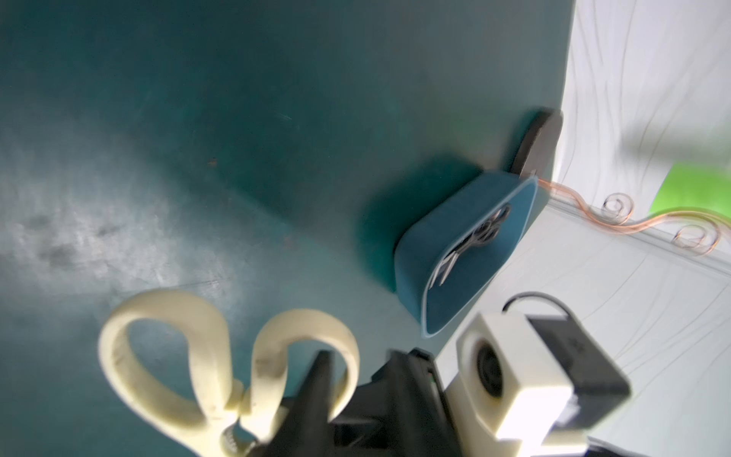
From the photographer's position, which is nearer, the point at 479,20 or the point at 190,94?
the point at 190,94

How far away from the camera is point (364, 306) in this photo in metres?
0.34

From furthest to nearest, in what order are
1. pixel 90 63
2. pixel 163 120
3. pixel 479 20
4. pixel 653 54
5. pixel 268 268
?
pixel 653 54 → pixel 479 20 → pixel 268 268 → pixel 163 120 → pixel 90 63

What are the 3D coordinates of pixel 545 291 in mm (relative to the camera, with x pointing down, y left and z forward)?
(171, -481, 670)

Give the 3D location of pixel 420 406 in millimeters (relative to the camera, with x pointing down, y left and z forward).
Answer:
(46, -16, 67)

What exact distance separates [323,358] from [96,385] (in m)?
0.19

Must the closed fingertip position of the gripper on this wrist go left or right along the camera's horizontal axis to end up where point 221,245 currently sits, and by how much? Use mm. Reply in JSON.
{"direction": "left", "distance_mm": 101}

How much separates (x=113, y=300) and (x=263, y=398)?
5.17 inches

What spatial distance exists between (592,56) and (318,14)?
47.7 cm

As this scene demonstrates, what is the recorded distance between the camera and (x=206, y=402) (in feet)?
0.31

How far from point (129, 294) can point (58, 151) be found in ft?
0.28

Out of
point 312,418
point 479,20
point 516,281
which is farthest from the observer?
point 516,281

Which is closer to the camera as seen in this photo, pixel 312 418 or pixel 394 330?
pixel 312 418

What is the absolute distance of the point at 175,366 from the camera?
0.662ft

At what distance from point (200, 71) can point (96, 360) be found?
0.18m

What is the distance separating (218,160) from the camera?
159 millimetres

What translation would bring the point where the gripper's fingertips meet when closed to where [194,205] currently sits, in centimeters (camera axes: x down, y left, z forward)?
(-6.0, 10.6, 6.6)

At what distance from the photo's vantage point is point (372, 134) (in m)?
0.23

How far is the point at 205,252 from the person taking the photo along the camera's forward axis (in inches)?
7.03

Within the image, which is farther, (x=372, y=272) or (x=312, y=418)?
(x=372, y=272)

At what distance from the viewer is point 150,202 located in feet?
0.48

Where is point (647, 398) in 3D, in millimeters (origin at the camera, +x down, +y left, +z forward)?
(333, -574, 513)

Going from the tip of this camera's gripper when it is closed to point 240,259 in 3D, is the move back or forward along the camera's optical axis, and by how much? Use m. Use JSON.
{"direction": "forward", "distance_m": 0.102}

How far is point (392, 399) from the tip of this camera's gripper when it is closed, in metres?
0.02

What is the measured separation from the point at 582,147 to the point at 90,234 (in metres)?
0.76

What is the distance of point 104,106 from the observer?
0.393ft

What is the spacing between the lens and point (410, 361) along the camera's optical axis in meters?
0.10
